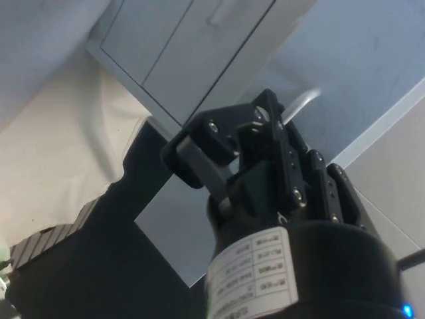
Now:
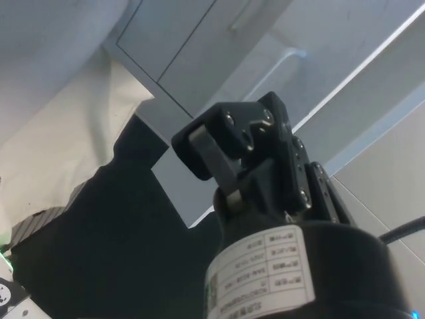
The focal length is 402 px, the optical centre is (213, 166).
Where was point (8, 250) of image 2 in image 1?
[7, 267]
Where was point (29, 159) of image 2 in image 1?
[21, 173]
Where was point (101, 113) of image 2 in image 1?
[98, 126]
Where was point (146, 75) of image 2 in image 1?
[128, 82]
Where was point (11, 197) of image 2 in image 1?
[8, 212]
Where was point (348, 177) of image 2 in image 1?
[378, 195]
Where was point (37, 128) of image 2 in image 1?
[23, 140]
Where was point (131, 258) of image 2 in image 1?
[144, 279]
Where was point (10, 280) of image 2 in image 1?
[1, 298]
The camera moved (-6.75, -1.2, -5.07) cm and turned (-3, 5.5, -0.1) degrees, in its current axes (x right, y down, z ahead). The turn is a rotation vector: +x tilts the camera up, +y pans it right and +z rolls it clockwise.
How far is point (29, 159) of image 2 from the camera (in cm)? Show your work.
Match in image 1: (21, 173)
Lens distortion: small
Corrected for the turn = (21, 173) rotated by (3, -5.5, 0.1) degrees = (-29, 151)
Shift in x = -29 − 29 = -58 px
Pixels from centre = -29 − 213 = -242 px
Depth = (focal length × move right − pixels from centre × move ahead) / shift = (402 × (-6.75) − (-242) × (-5.07)) / (-58) = (-2713.5 − 1226.94) / (-58) = -3940.44 / (-58) = 67.9 cm
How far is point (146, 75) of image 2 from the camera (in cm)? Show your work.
Match in image 1: (128, 82)
Lens distortion: small
Corrected for the turn = (128, 82) rotated by (3, -5.5, 0.1) degrees = (86, 57)
Shift in x = 86 − 146 = -60 px
Pixels from centre = 86 − 213 = -127 px
Depth = (focal length × move right − pixels from centre × move ahead) / shift = (402 × (-6.75) − (-127) × (-5.07)) / (-60) = (-2713.5 − 643.89) / (-60) = -3357.39 / (-60) = 56.0 cm
